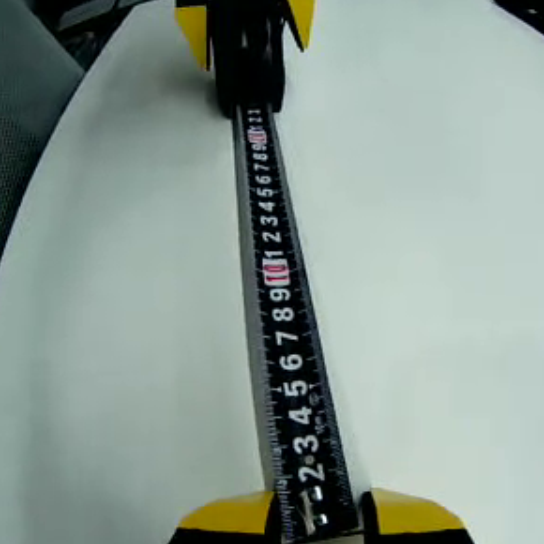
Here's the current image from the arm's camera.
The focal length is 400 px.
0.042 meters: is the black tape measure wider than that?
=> No.
